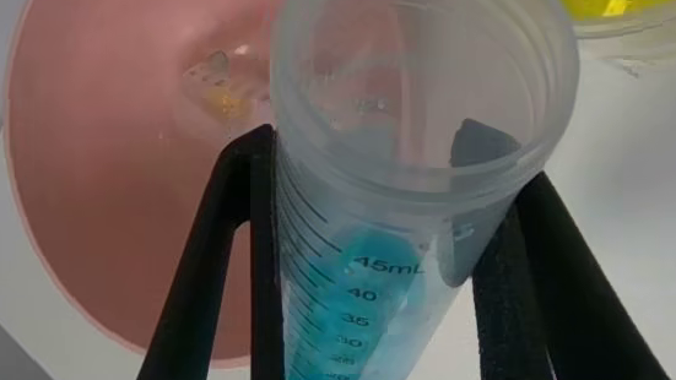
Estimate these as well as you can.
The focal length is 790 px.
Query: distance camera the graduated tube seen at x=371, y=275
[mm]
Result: 108
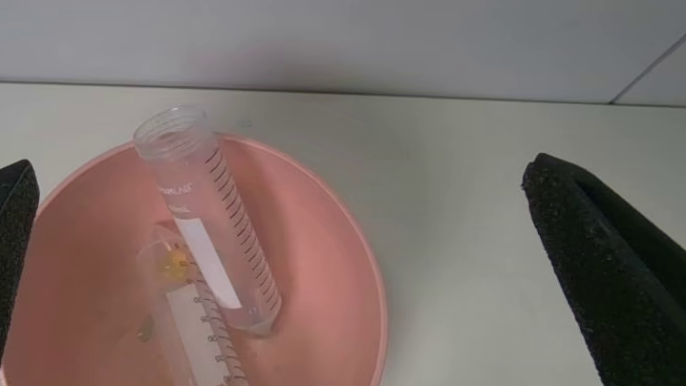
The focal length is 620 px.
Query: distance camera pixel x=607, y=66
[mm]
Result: 344
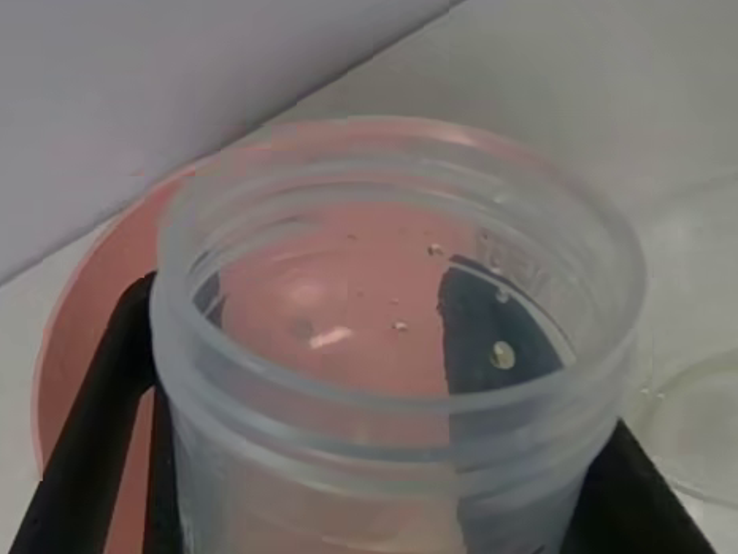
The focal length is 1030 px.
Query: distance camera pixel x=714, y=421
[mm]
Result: 332
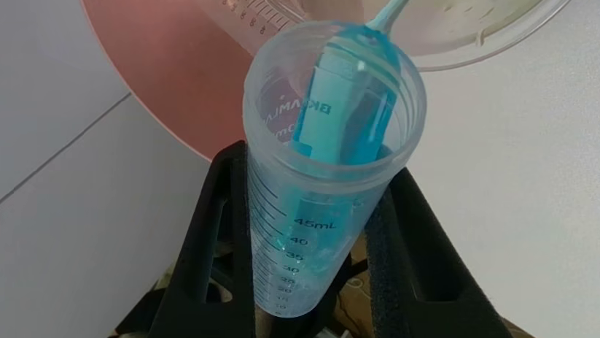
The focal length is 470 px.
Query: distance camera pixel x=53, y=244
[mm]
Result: 433
